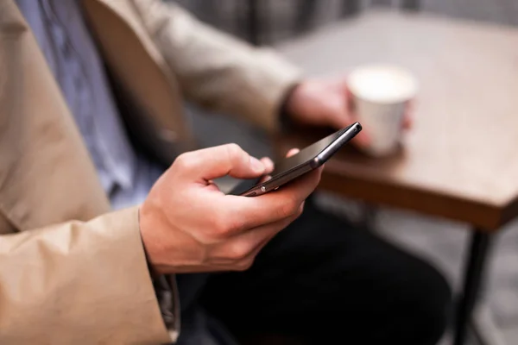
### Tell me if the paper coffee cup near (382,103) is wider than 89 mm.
No

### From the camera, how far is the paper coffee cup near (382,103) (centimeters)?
85.4 cm

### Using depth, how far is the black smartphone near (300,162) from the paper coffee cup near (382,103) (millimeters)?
241 mm

